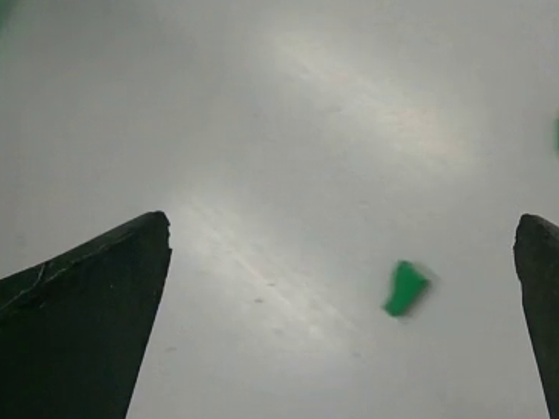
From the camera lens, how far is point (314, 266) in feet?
1.375

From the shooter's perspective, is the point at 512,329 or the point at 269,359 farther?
the point at 269,359

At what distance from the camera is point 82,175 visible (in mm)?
503

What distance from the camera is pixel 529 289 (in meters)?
0.134

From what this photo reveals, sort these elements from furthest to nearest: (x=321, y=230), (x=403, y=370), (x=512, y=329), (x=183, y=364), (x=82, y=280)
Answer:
(x=183, y=364) > (x=321, y=230) > (x=403, y=370) > (x=512, y=329) > (x=82, y=280)

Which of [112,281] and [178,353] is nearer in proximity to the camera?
[112,281]

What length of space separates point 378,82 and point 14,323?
356 mm

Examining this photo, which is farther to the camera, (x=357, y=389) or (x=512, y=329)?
(x=357, y=389)

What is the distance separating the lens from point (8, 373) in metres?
0.092

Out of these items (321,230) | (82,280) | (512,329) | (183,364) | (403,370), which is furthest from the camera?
(183,364)

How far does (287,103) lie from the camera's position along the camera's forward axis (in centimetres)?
44.0

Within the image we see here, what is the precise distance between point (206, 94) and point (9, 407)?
0.393 metres

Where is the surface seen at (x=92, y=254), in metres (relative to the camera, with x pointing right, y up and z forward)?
(-0.034, -0.008, 0.119)

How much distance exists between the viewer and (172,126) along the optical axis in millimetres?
476

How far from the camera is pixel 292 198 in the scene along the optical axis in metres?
0.431

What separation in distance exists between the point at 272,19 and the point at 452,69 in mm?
145

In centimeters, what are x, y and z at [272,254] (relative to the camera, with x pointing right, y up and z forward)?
(-0.4, -3.1, 43.2)

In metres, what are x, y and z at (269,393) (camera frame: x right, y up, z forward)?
(-0.006, -0.123, 0.423)

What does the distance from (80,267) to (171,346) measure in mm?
356

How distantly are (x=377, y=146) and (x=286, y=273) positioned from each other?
0.354ft

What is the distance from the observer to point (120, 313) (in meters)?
0.129

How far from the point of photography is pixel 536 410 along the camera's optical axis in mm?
355

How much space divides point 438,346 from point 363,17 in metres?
0.233
